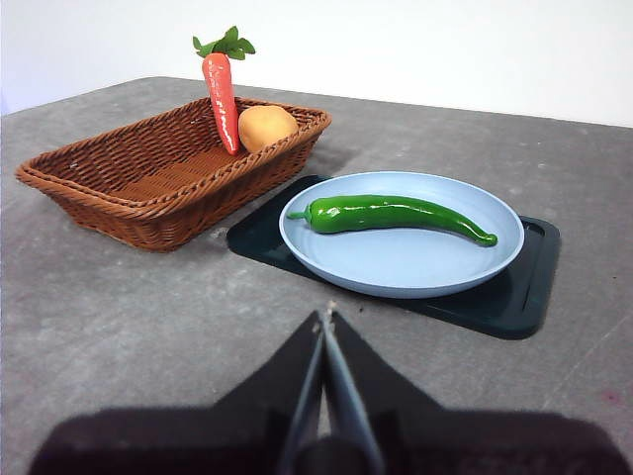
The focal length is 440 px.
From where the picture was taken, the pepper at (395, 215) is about 15.4 inches away.
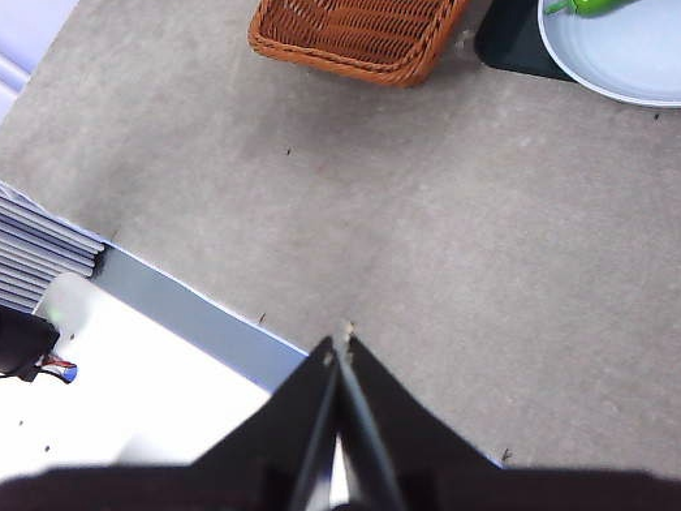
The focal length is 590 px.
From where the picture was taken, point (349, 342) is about 5.2 inches away.
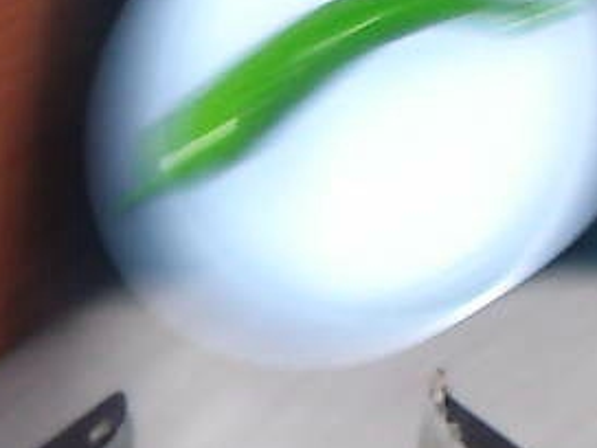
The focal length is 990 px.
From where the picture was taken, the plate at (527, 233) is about 13.5 inches away.
